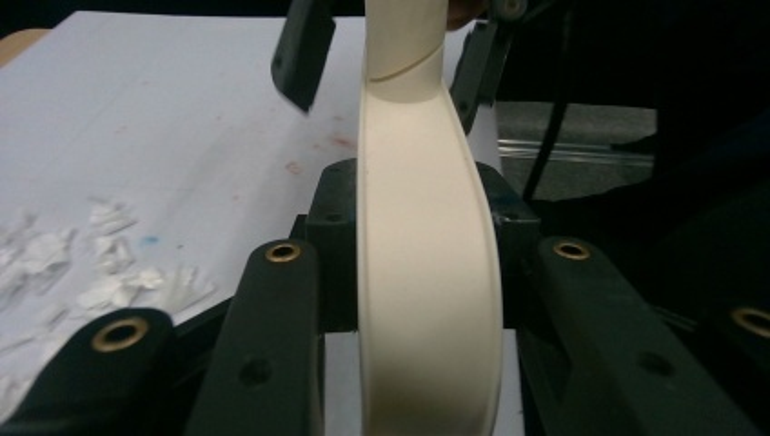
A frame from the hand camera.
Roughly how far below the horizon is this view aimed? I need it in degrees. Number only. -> 50
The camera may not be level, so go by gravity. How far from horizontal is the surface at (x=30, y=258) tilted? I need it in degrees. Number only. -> 1
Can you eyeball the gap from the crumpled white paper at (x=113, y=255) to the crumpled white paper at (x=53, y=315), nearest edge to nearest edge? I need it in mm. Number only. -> 25
